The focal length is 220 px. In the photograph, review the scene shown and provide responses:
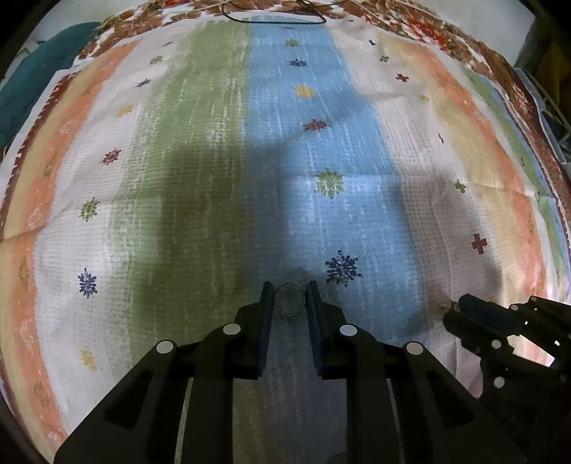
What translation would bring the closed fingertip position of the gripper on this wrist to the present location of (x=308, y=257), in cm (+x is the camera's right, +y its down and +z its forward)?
(1.2, -2.1, 0.3)

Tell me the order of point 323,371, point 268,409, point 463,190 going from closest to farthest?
point 323,371 < point 268,409 < point 463,190

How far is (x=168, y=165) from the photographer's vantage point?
0.472ft

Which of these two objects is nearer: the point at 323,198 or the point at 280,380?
the point at 280,380

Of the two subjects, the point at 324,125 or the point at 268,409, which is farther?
the point at 324,125

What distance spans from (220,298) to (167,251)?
47mm

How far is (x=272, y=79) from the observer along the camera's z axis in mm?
183

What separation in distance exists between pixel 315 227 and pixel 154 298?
11.3 cm

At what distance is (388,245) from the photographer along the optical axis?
139mm

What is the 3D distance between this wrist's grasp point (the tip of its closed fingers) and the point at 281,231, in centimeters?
3.8

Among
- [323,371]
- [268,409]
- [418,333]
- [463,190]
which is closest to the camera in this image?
[323,371]

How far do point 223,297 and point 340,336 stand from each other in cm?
7.4

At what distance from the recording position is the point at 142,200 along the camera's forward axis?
0.133 meters

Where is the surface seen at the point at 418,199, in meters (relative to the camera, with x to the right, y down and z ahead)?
(0.103, -0.029, 0.152)

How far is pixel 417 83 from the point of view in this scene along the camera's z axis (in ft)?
0.687

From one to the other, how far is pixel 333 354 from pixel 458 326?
4.09 inches

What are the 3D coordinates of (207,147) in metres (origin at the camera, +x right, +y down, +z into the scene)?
(-0.063, -0.068, 0.151)

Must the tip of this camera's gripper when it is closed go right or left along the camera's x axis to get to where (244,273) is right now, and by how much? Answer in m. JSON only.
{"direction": "left", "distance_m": 0.027}

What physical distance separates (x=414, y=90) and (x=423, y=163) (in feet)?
0.426

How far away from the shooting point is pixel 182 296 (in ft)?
0.389

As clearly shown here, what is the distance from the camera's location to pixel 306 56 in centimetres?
20.3

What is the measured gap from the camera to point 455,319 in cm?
10.9

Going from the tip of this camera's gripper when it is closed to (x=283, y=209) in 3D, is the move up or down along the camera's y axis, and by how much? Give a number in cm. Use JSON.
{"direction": "up", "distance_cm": 5.1}

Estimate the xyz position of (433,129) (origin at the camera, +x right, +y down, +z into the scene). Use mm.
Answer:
(154, -114, 178)

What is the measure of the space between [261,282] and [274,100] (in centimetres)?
15.6

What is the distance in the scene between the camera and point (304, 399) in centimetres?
10.7

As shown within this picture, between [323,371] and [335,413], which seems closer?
[323,371]
